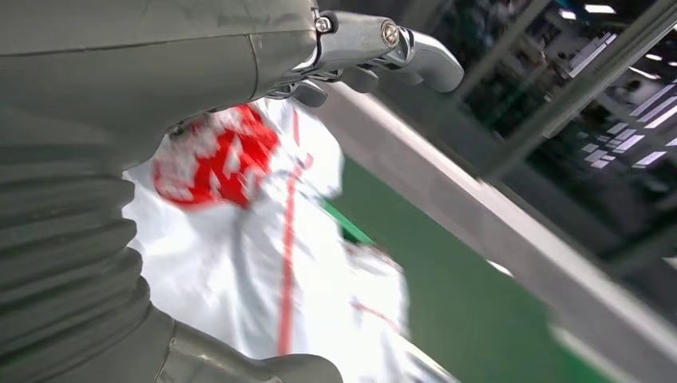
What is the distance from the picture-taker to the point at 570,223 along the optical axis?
3152 mm

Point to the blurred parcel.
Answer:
[263, 240]

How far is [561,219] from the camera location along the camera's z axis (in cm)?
316.0
